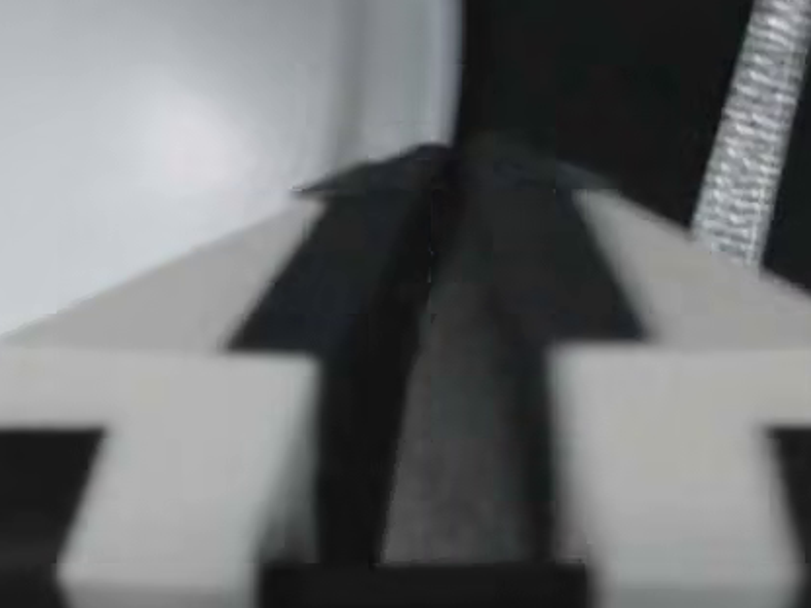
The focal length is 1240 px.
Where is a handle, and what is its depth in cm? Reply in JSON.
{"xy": [749, 152], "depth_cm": 25.1}
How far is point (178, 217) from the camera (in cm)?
29.4
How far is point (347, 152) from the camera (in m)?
0.278
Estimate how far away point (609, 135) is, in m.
0.260
